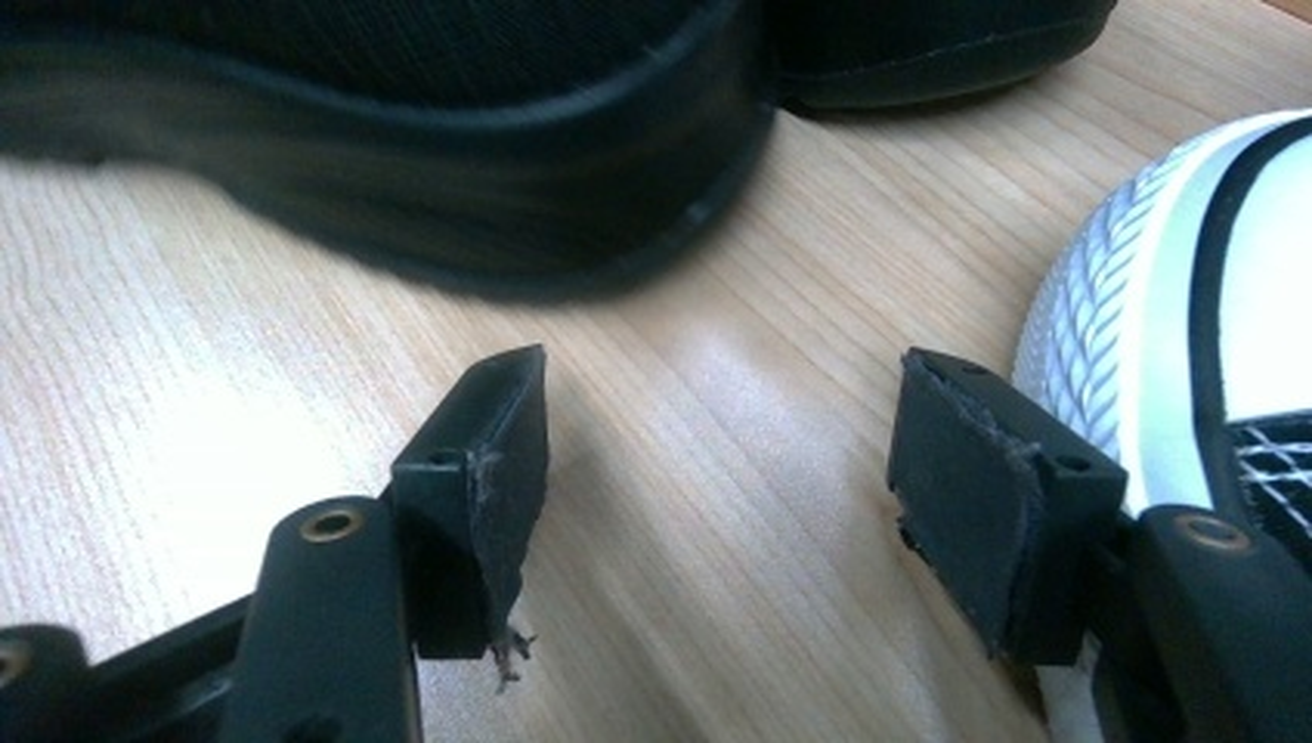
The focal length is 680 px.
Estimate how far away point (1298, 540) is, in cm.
6.7
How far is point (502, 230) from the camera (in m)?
0.117
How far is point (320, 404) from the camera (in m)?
0.116
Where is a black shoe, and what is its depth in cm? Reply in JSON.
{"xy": [871, 54], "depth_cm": 13.4}
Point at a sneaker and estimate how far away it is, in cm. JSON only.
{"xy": [499, 147], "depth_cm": 9.9}
